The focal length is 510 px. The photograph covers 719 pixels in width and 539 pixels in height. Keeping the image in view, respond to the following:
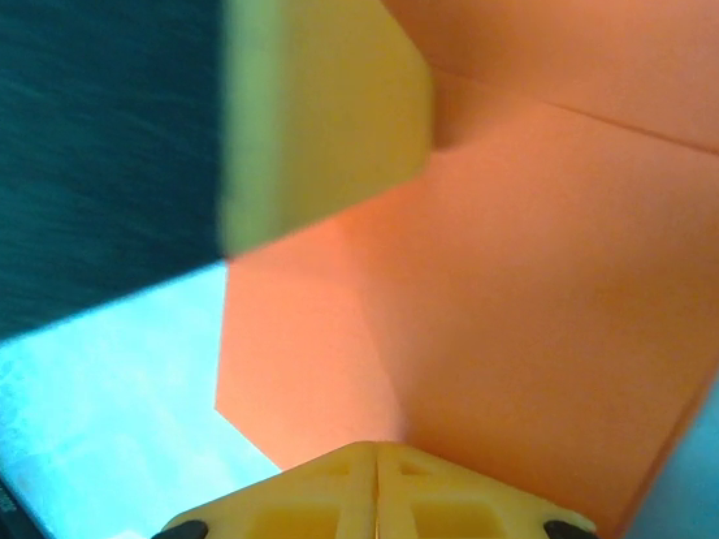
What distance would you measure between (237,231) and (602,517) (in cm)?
6.5

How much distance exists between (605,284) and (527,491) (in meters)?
0.04

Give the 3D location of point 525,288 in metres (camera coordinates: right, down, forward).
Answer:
(0.024, 0.003, 0.072)

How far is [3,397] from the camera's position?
0.28 m

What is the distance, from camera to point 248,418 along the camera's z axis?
0.409 ft

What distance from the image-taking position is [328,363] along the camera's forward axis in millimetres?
102

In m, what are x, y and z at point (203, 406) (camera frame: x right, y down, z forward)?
(-0.043, 0.038, 0.141)

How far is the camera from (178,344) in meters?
0.14

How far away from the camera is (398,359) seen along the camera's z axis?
90 millimetres

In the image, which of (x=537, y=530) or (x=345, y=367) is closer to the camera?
(x=537, y=530)

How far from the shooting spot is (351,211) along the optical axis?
9.2 centimetres

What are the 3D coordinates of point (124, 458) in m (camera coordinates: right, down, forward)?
(-0.085, 0.068, 0.185)

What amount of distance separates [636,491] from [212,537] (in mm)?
55

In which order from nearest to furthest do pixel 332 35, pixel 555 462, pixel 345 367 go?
pixel 332 35
pixel 555 462
pixel 345 367

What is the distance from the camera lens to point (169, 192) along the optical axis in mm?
40

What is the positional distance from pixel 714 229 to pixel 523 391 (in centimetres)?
3.3

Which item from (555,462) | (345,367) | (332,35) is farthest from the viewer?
(345,367)

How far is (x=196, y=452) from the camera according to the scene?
14.8 cm

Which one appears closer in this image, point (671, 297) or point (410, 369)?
point (671, 297)

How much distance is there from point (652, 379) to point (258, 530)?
54mm

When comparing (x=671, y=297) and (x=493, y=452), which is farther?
(x=493, y=452)

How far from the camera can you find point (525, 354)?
0.07 m

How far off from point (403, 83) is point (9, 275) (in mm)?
47
